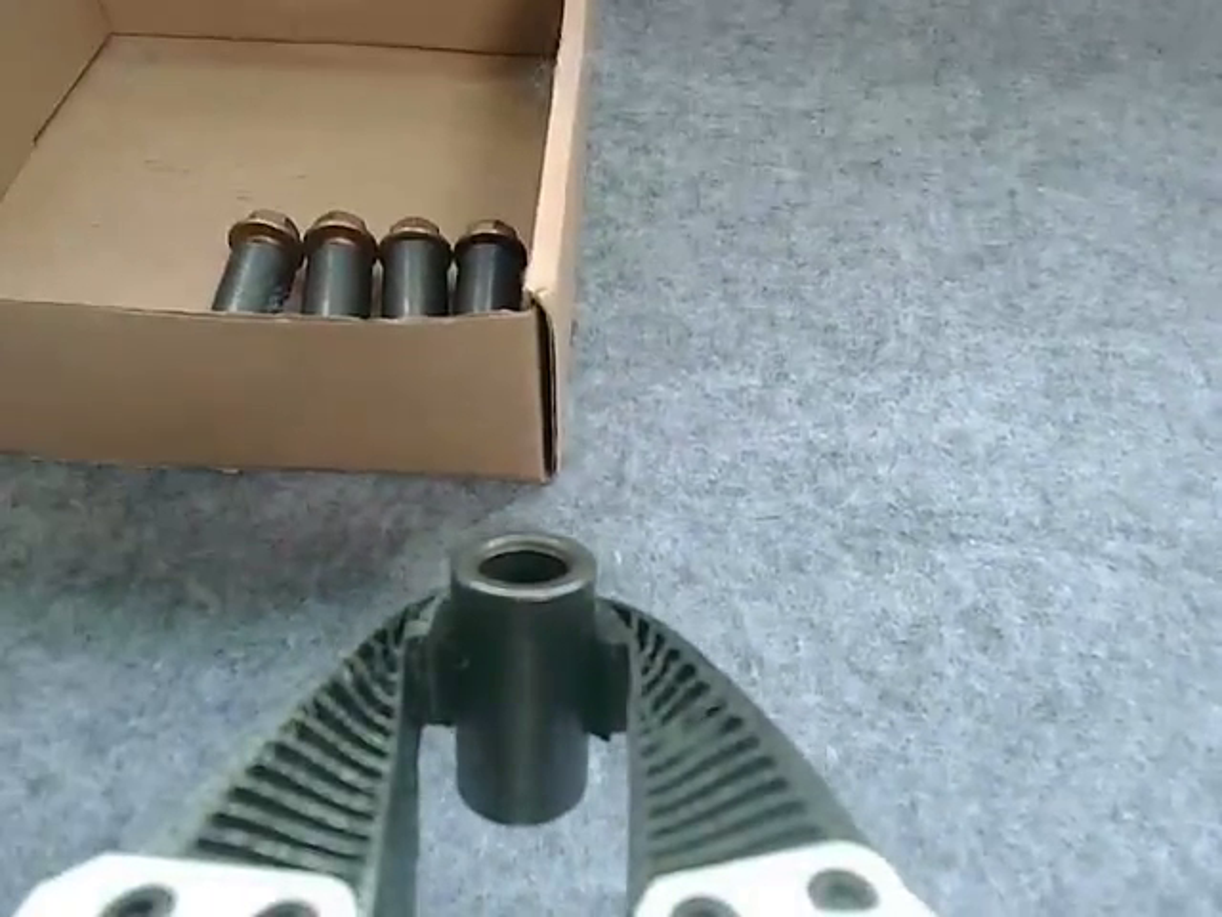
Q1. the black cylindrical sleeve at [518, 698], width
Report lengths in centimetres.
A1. 1.7

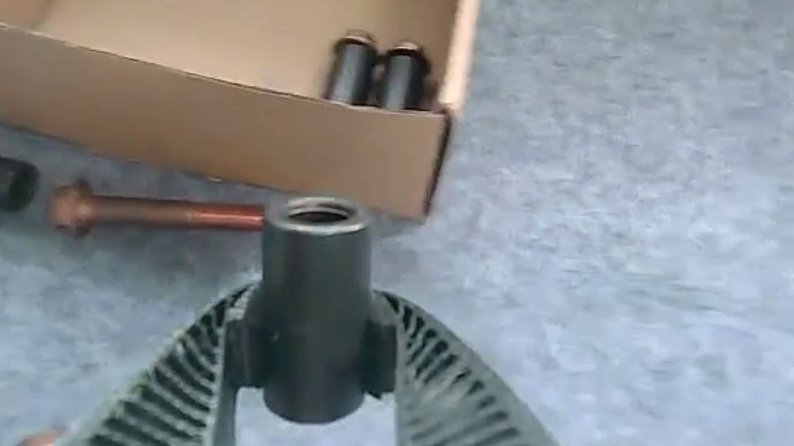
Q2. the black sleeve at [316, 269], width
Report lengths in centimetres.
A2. 1.9

